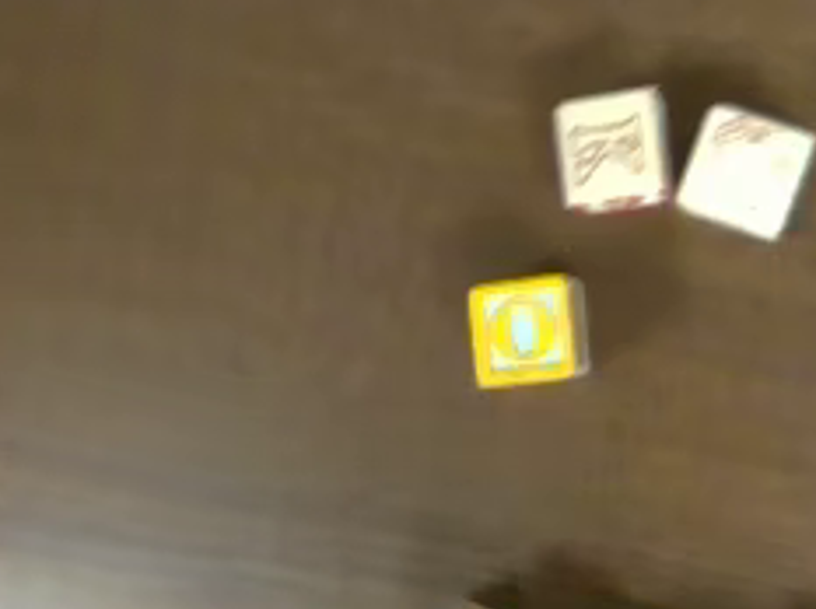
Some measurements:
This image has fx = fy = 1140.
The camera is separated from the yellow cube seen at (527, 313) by 13 inches.
